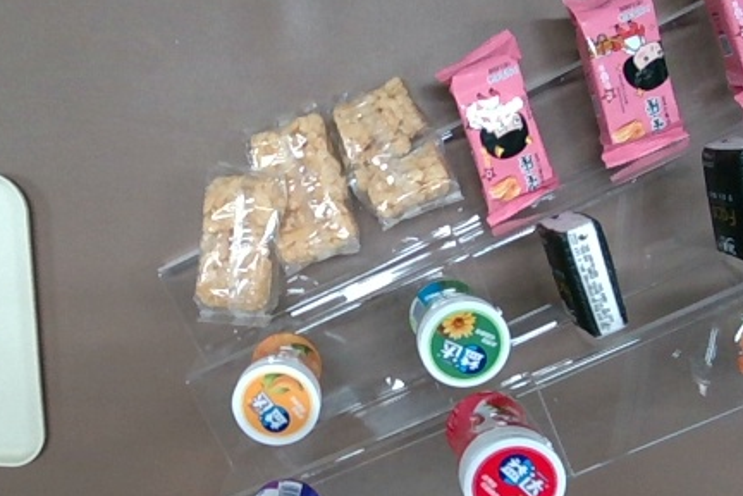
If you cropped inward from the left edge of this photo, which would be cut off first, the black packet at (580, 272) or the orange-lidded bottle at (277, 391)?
The orange-lidded bottle
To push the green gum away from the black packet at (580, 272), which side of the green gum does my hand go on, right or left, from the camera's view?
Right
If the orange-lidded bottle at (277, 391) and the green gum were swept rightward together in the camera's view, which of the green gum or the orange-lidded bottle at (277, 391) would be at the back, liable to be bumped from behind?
The orange-lidded bottle
